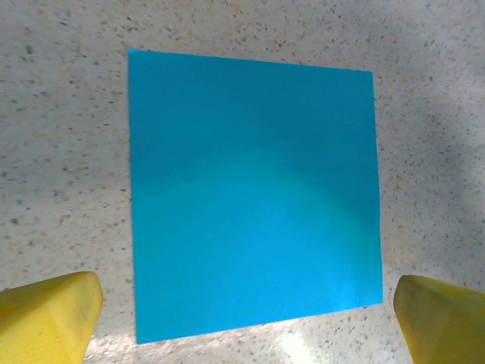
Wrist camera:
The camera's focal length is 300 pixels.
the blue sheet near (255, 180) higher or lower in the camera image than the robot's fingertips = Higher.
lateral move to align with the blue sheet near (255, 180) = Right 0.2 inches.
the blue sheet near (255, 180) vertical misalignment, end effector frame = Down 1.0 inches.
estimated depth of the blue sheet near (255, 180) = 8.6 inches.
